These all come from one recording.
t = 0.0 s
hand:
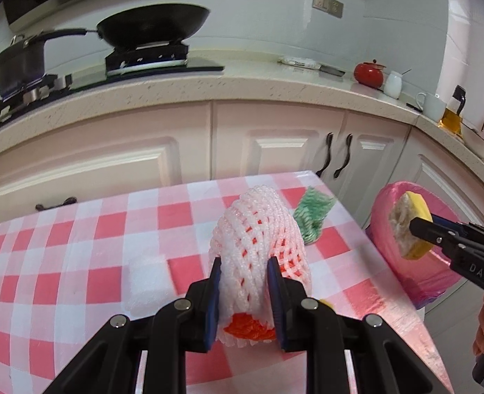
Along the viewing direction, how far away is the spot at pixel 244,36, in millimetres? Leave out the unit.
708
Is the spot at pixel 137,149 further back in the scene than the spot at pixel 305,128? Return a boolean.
False
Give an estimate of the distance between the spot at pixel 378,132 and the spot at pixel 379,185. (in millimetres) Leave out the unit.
221
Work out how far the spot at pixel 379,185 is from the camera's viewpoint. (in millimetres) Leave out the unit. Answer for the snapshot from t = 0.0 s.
621
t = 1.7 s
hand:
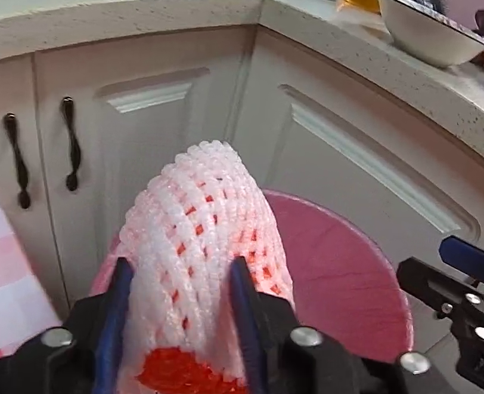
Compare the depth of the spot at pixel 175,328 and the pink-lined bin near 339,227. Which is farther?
pink-lined bin near 339,227
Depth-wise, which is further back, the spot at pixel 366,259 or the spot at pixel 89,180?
spot at pixel 89,180
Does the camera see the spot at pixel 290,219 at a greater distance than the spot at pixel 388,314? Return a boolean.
True
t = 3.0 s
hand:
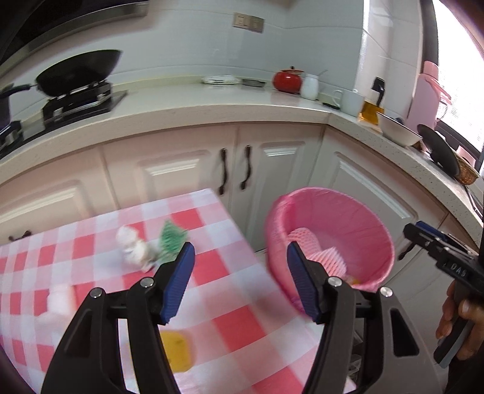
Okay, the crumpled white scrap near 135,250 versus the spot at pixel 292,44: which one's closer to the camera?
crumpled white scrap near 135,250
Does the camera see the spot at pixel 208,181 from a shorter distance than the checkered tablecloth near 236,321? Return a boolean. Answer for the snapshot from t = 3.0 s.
False
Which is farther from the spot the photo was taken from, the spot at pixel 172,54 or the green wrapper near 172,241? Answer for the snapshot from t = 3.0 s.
spot at pixel 172,54
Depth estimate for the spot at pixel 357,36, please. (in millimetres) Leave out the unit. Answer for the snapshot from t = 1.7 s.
346
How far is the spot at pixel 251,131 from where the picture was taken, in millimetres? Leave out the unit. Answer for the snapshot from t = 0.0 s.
393
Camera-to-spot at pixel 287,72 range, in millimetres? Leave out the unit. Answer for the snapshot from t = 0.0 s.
432
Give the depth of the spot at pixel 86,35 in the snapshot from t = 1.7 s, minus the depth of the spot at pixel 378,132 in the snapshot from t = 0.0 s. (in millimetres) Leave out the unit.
-195
